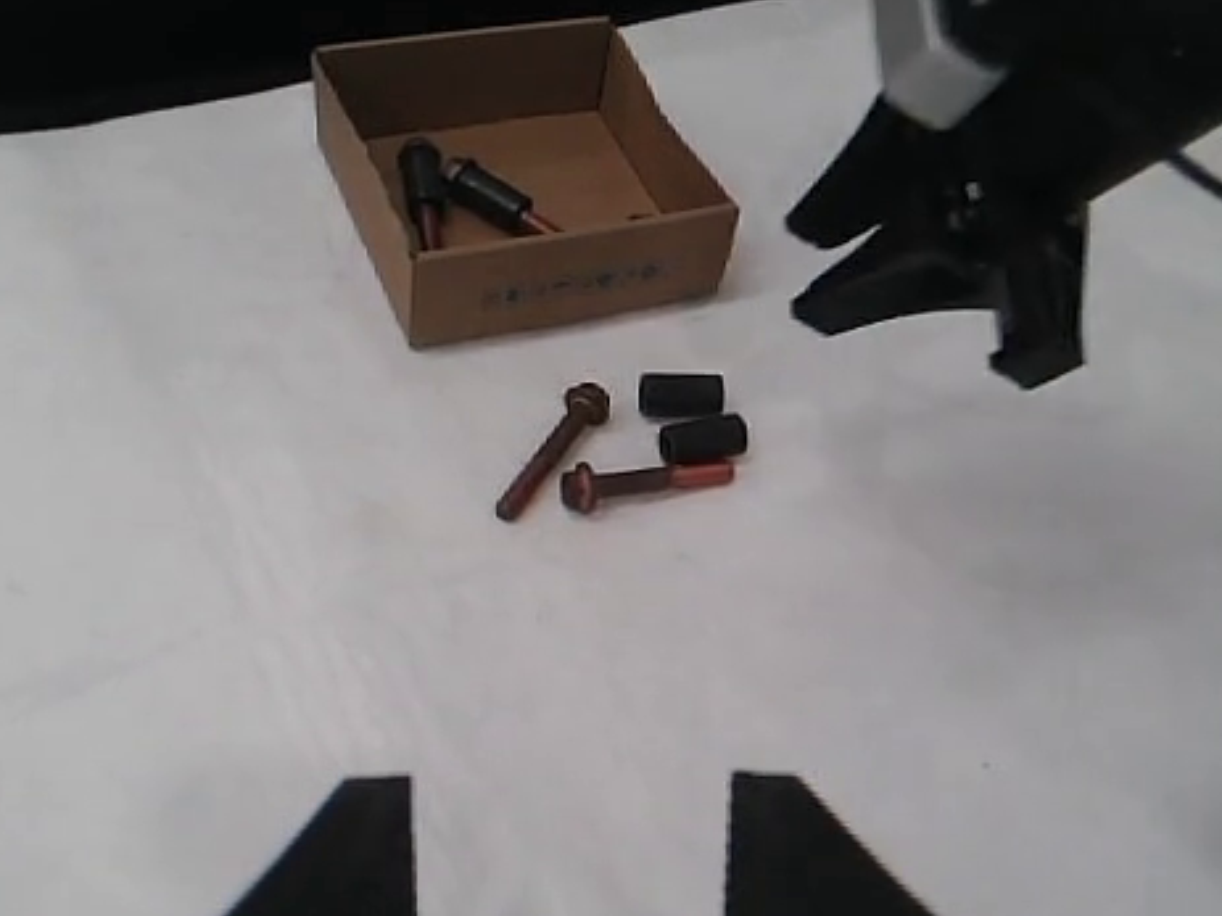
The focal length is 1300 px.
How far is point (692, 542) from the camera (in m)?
0.497
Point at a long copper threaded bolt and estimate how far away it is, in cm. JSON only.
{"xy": [587, 402], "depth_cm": 51.6}
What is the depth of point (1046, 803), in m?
0.450
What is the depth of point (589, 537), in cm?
49.3
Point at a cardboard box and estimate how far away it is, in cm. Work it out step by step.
Pixel: (550, 104)
Edge pixels: (347, 201), (688, 147)
Size in pixels = sqrt((688 - 347)^2 + (201 - 147)^2) = 345 px
True size: about 15.3 cm
Depth = focal length * true size / size in pixels = 1300 * 15.3 / 345 = 57.7 cm
